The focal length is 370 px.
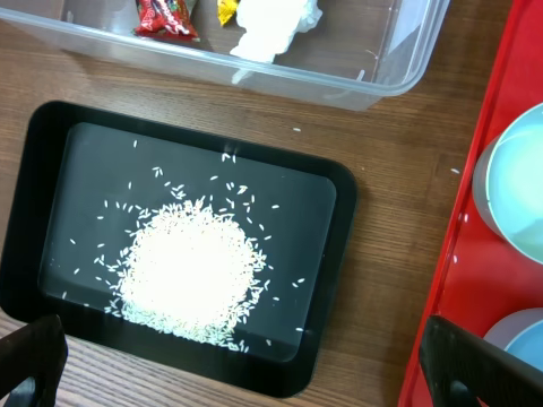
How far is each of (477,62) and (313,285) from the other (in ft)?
0.743

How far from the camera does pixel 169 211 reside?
0.318 m

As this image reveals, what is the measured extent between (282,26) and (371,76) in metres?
0.084

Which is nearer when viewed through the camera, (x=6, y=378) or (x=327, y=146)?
(x=6, y=378)

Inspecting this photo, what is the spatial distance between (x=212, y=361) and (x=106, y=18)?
0.319 metres

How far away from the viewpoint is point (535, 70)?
0.304m

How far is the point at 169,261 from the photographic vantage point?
1.045ft

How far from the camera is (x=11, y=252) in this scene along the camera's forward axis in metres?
0.297

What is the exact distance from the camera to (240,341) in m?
0.317

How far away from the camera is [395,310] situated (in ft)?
1.032

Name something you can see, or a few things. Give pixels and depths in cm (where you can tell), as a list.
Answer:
- clear tub (380,78)
- rice (189,266): 31.8 cm
- black tray (18,226): 29.9 cm

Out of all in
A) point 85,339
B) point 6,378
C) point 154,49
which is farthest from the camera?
point 85,339

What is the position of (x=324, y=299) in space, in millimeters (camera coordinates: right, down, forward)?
(43, 79, 306)

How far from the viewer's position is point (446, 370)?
8.7 cm

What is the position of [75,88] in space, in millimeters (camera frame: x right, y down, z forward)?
(-181, -106, 325)

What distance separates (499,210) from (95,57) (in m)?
0.369

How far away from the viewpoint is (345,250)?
0.302 m

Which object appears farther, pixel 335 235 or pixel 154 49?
pixel 335 235
